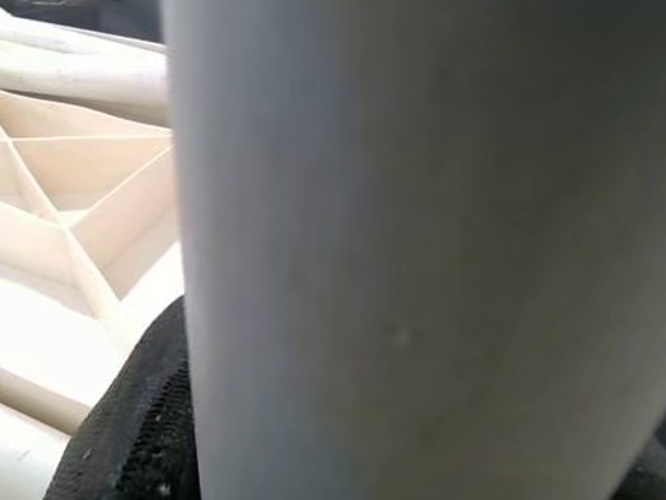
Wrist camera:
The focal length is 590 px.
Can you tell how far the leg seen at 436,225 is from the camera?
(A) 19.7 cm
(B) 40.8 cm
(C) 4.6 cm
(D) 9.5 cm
(C)
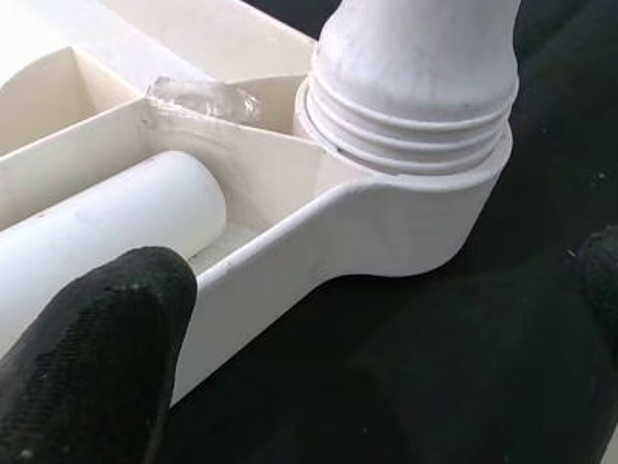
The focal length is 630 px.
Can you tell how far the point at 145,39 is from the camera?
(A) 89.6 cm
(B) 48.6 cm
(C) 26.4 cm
(C)
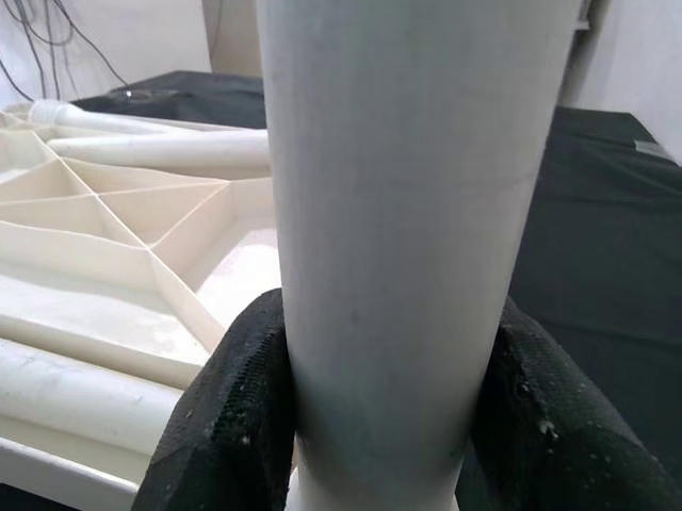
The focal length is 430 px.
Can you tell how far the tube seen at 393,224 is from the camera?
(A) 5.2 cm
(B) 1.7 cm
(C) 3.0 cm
(A)
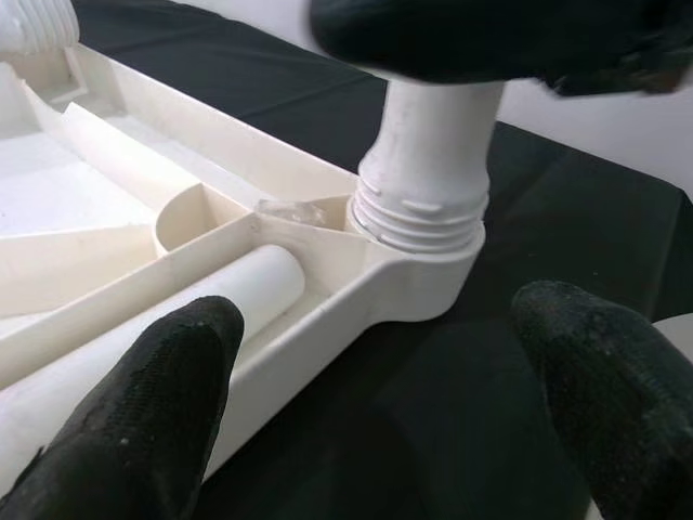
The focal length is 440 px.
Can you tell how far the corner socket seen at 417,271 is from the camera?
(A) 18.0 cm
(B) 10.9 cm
(A)
